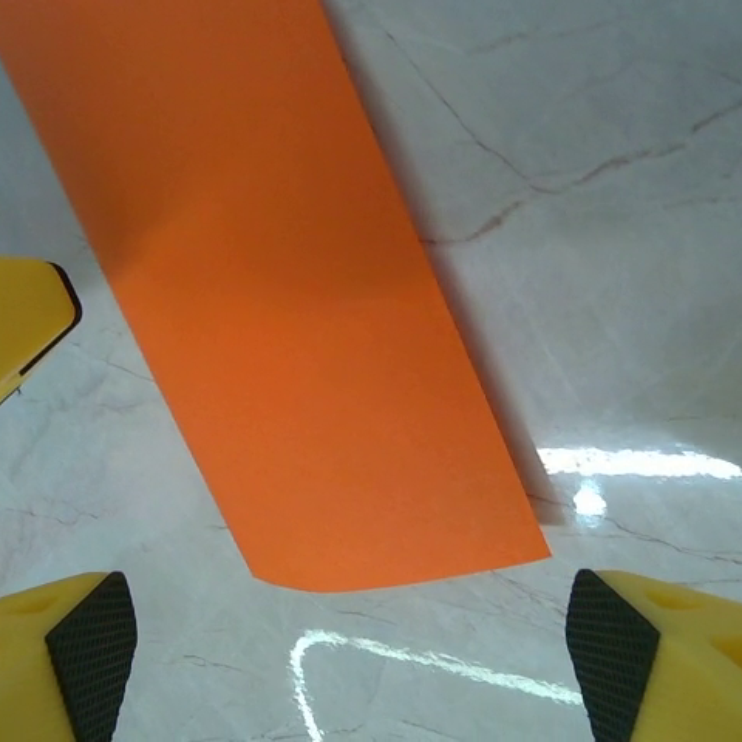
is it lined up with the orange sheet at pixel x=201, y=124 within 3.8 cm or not No.
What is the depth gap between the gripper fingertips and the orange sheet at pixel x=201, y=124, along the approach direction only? 0.091 m.
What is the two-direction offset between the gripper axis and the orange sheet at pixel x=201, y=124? Left: 0.036 m and up: 0.062 m.
